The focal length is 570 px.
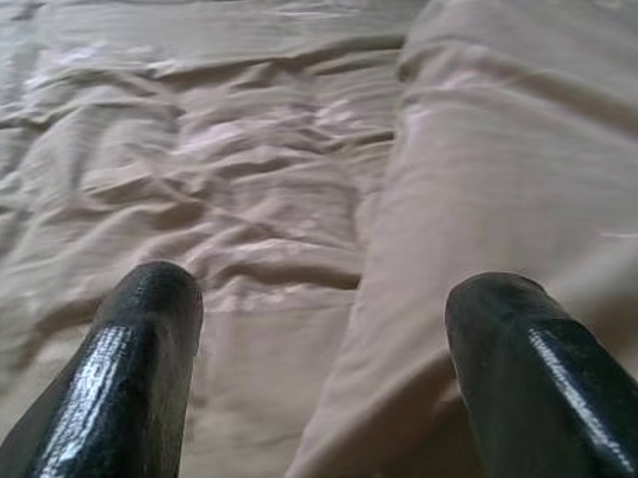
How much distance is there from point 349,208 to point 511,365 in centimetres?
41.9

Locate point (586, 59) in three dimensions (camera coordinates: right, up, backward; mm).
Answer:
(210, 141, -458)

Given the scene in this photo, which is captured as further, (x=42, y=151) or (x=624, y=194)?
(x=42, y=151)

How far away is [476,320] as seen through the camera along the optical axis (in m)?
0.094

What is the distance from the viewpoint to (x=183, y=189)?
48.5cm

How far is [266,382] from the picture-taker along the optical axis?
35.5 centimetres

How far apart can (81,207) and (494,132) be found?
327 mm

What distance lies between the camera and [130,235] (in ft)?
1.440

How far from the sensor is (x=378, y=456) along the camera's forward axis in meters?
0.250

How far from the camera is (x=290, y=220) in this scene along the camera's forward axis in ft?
1.547

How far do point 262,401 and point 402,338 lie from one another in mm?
120

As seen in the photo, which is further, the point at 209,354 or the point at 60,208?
the point at 60,208

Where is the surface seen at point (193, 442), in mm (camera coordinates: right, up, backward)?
(-75, -121, -324)

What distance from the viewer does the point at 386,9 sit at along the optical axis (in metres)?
0.775

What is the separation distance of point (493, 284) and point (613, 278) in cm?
20.8

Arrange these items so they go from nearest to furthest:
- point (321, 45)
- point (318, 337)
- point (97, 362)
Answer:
point (97, 362), point (318, 337), point (321, 45)

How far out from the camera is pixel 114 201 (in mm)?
466

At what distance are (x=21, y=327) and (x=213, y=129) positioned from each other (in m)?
0.273

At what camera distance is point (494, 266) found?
0.947 ft

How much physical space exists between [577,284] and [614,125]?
0.173 metres

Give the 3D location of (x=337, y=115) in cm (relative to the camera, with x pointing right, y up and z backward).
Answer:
(1.9, 12.9, -59.5)

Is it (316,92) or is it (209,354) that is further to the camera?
(316,92)

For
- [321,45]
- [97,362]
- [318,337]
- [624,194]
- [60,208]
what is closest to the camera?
[97,362]
